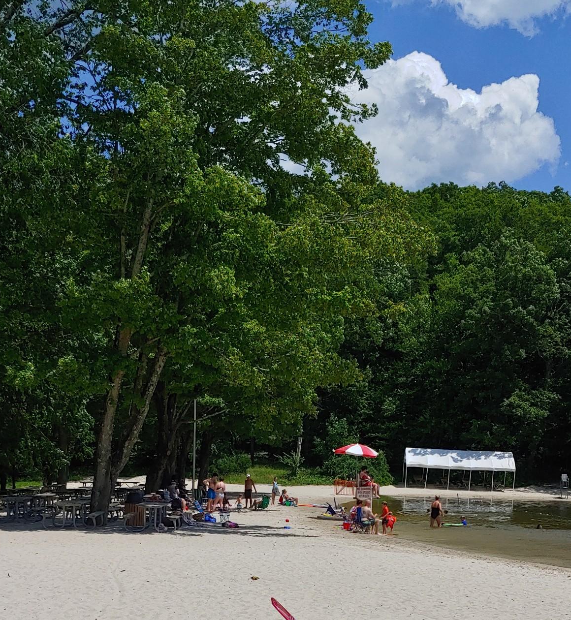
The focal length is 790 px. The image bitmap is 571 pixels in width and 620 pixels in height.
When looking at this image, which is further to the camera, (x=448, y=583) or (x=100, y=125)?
(x=100, y=125)

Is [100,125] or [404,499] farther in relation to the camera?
[404,499]

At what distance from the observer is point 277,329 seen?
65.5ft

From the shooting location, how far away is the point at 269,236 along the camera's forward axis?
715 inches

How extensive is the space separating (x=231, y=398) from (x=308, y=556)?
531 inches

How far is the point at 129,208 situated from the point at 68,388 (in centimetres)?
435

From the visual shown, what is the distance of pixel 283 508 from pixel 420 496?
13.2 m

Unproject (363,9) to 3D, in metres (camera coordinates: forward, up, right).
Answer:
(20.83, 7.95, 2.06)

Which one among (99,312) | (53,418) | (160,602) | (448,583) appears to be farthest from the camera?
(53,418)

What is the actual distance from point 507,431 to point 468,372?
20.4ft

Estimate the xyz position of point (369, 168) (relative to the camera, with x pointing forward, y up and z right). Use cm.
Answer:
(2151, 388, 231)

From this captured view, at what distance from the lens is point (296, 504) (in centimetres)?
3042

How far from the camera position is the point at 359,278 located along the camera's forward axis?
82.4 feet

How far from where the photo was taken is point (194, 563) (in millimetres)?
12972

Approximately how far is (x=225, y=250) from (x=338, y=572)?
27.9ft

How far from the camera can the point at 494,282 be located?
5440 centimetres

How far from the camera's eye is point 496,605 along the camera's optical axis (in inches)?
418

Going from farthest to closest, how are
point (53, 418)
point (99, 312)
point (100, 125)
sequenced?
point (53, 418) → point (100, 125) → point (99, 312)

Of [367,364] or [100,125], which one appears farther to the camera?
[367,364]

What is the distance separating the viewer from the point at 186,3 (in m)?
19.3

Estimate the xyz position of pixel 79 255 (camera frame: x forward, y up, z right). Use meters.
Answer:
(19.69, 1.35, -5.14)

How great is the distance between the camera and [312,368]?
20593 mm

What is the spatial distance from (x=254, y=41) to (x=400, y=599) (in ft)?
45.1
